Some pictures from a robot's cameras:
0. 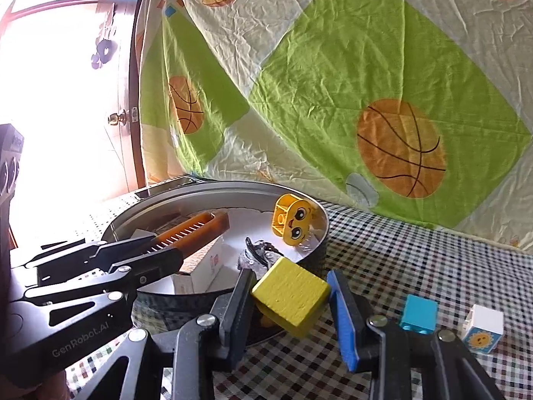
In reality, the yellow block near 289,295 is 3 cm wide.
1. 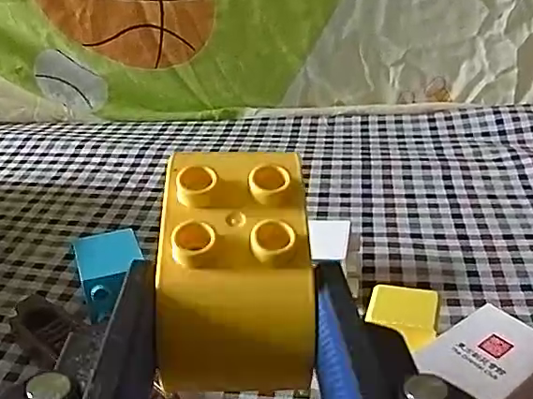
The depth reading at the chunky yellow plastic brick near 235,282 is 11 cm.
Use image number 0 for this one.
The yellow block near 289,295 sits 10 cm from the camera.
